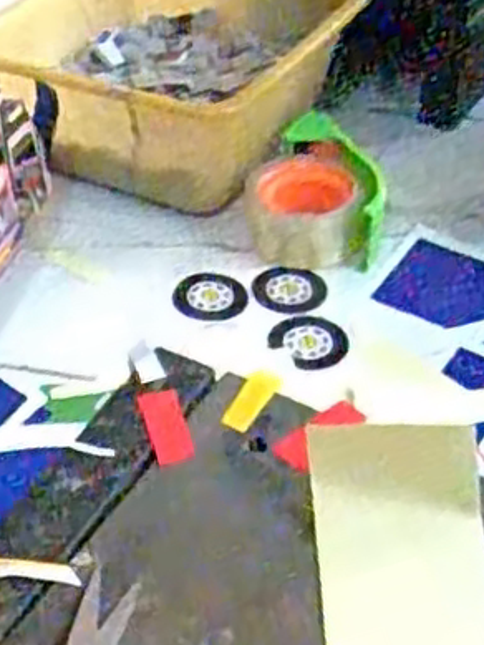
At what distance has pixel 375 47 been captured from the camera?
35.53 inches

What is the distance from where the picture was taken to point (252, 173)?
2.641 feet

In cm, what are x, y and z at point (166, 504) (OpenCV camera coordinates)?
(-2.9, 7.0, 39.9)

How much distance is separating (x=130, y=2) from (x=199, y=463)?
1.965 ft

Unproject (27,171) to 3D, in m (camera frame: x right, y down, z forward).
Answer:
(-0.159, -0.112, 0.767)

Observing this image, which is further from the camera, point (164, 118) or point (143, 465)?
point (164, 118)

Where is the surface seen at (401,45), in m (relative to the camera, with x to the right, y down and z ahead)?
(0.133, -0.233, 0.900)

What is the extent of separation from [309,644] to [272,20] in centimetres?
62.4

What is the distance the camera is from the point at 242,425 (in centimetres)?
42.9

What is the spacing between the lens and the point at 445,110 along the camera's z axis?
920mm

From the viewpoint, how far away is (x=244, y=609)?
36.7 centimetres

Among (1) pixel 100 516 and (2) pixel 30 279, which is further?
(2) pixel 30 279

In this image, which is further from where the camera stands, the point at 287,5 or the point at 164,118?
the point at 287,5

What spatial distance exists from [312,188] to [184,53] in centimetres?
19.9

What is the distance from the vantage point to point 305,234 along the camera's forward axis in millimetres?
779

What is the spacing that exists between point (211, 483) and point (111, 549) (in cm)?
4.8

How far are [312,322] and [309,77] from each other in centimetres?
19.3

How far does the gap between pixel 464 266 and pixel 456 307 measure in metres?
0.04

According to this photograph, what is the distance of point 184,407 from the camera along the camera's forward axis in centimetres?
43.5

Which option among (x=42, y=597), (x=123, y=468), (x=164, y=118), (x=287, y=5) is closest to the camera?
(x=42, y=597)

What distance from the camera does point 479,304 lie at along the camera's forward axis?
775mm

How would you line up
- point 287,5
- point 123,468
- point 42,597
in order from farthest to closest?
point 287,5 → point 123,468 → point 42,597

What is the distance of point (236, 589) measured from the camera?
37.2cm
